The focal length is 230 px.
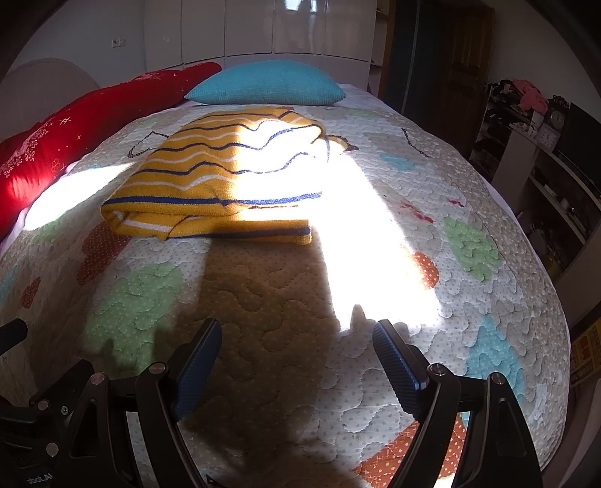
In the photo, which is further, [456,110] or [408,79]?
[408,79]

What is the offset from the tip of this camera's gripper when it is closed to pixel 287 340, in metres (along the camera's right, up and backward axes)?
(-0.006, -0.012, -0.002)

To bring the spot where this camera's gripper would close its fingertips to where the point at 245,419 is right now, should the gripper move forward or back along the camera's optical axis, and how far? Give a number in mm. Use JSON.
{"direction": "back", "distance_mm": 30}

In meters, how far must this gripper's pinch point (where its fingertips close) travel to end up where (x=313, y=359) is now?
0.024

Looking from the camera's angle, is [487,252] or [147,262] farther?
[487,252]

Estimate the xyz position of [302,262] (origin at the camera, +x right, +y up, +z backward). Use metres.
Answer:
(0.004, -0.003, -0.170)

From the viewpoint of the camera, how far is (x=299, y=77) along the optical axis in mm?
461

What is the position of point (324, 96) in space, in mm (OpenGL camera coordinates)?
(72, 417, -484)

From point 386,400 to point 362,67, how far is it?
229.0 centimetres

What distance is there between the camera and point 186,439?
0.283ft

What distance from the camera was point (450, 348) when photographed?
0.123 meters

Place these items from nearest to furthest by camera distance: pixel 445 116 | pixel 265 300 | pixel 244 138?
1. pixel 265 300
2. pixel 244 138
3. pixel 445 116

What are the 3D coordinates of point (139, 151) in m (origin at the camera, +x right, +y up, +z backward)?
(-0.315, 0.215, -0.346)

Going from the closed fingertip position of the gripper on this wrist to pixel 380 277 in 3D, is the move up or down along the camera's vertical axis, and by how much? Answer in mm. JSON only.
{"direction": "up", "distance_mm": 22}

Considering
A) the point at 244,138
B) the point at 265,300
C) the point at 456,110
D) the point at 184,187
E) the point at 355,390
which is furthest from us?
the point at 456,110

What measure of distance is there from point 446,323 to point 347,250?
0.096 m

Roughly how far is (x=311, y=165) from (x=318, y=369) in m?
0.141

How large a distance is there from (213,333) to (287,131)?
0.180 meters

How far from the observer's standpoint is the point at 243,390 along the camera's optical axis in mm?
110

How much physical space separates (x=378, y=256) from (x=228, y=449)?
16.8 cm

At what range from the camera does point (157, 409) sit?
0.048 m

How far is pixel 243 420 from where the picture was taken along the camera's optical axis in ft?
0.324

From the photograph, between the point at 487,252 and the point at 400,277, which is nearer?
the point at 400,277

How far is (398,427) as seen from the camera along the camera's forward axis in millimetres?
95

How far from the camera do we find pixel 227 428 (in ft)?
0.311

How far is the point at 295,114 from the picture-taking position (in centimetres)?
24.7

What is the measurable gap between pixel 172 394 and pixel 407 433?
0.122m
